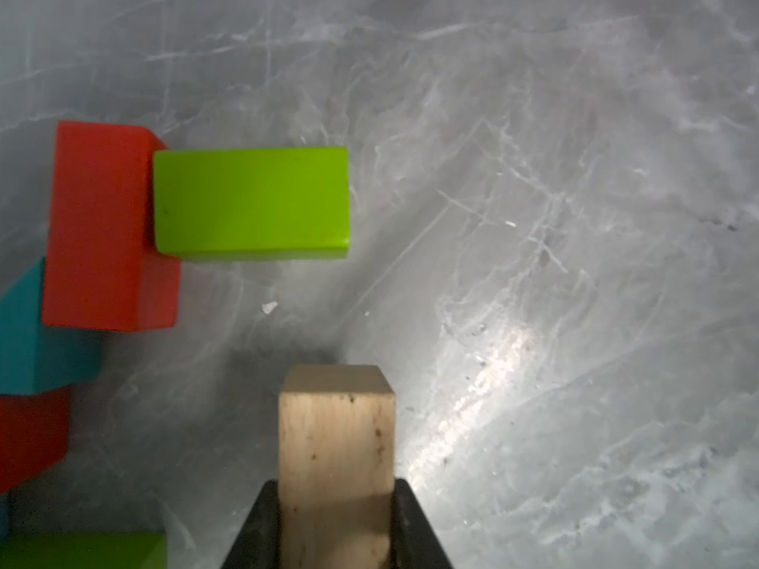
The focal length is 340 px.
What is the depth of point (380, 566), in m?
0.080
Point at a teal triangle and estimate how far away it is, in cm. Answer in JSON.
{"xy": [12, 357], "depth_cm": 10.2}
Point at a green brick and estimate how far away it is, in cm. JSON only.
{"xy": [244, 205], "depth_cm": 10.4}
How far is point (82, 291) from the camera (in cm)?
10.2
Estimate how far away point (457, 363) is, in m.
0.134
